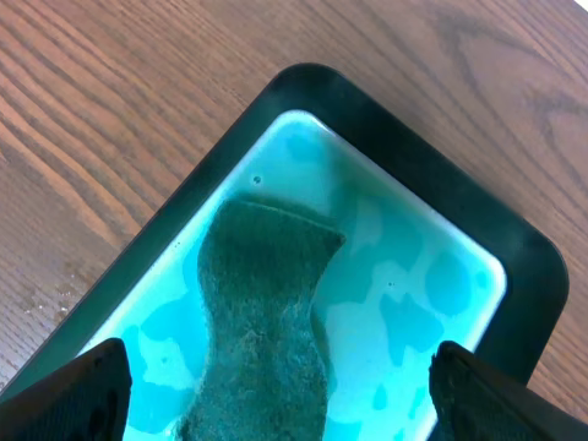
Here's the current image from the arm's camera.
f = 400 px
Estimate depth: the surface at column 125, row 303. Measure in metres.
It's roughly 0.195 metres from the lens.
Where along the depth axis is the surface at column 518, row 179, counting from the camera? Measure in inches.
Roughly 10.4 inches.
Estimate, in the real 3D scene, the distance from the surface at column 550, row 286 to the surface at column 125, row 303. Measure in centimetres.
Estimated: 21.5 centimetres.
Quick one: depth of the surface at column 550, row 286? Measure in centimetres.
Maybe 20.6 centimetres.
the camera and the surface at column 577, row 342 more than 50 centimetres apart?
No.
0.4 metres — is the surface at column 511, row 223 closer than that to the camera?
Yes.
